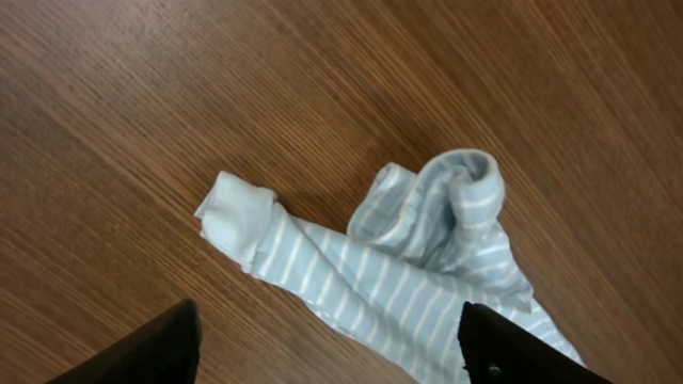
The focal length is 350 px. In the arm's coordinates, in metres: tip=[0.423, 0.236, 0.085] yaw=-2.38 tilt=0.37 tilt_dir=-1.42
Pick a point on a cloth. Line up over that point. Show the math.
Cloth: at (385, 278)
Where the gripper would land: (305, 244)
Offset right in the picture: about 0.042 m
Offset up in the picture: about -0.022 m
Picture right, in the arm's axes = (cos(yaw), sin(yaw)) = (cos(-2.38), sin(-2.38)) = (-0.724, -0.690)
Picture up, in the arm's axes = (-sin(yaw), cos(yaw)) = (0.690, -0.724)
Move = offset right * picture right + offset up * picture up = 0.042 * (-0.724, -0.690) + (-0.022) * (0.690, -0.724) = (-0.046, -0.013) m
New position = tip + move = (0.423, 0.236) + (-0.046, -0.013) = (0.377, 0.223) m
Distance to move = sqrt((-0.046)^2 + (-0.013)^2) = 0.048 m
Already lined up (within 0.02 m)? 0.048 >= 0.02, so no
